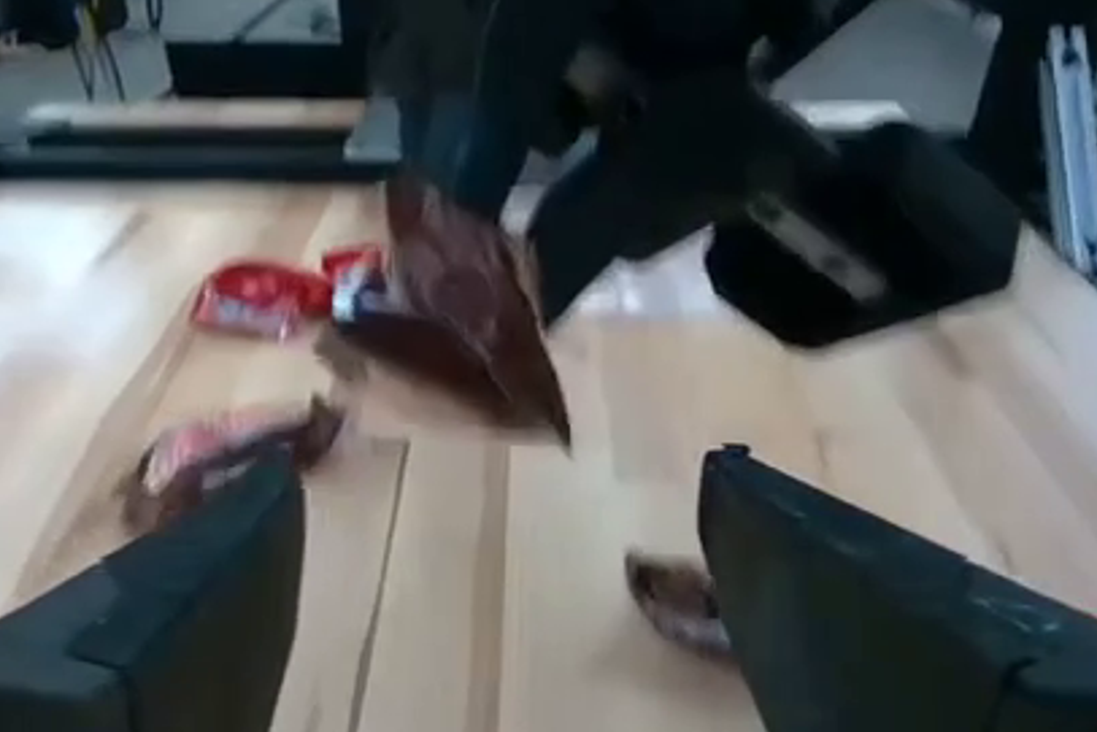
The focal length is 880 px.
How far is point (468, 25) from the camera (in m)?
0.155
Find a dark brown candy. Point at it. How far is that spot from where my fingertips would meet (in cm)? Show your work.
Where the fingertips would meet: pixel (507, 488), depth ≈ 11.0 cm
Dark brown candy: pixel (206, 449), depth ≈ 34.3 cm
Forward = object depth − fingertip depth = 34.3 − 11.0 = 23.3 cm
Right of the fingertips ≈ -9.6 cm
Down from the fingertips ≈ 2.6 cm
Distance = √(forward² + right² + down²) = √(23.3² + (-9.6)² + 2.6²) = 25.3 cm
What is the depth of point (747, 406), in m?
0.401
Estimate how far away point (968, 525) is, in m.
0.333
